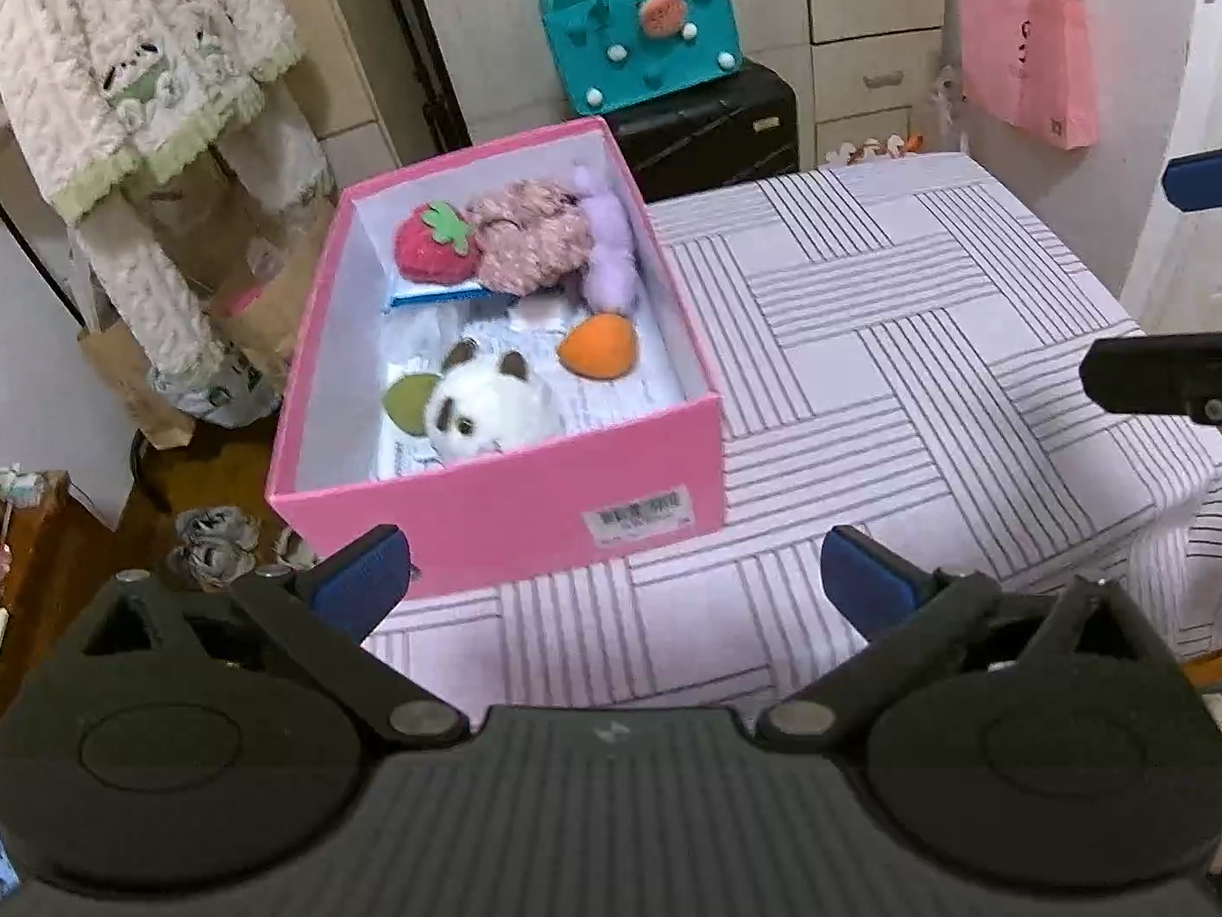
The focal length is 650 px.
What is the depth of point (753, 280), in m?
0.463
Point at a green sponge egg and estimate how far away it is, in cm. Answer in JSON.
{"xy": [407, 403], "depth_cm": 40.0}
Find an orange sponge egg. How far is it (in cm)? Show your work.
Pixel: (597, 348)
Opposite edges: (557, 347), (639, 347)
Size in pixels = 639 - 557 = 82 px
Physical size ≈ 5.4 cm
Distance from the camera = focal length · physical size / size in pixels = 650 · 5.4 / 82 = 42.8 cm
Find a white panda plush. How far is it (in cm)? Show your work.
Pixel: (485, 408)
Opposite edges: (426, 408), (543, 380)
Size in pixels = √((543 - 426)² + (408 - 380)²) = 120 px
Physical size ≈ 6.6 cm
Distance from the camera = focal length · physical size / size in pixels = 650 · 6.6 / 120 = 35.8 cm
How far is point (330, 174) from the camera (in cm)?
120.4
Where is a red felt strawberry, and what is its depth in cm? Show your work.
Pixel: (430, 248)
Opposite edges: (394, 257), (473, 233)
Size in pixels = √((473 - 394)² + (257 - 233)²) = 83 px
Physical size ≈ 5.7 cm
Distance from the camera = focal length · physical size / size in pixels = 650 · 5.7 / 83 = 44.6 cm
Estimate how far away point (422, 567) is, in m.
0.308
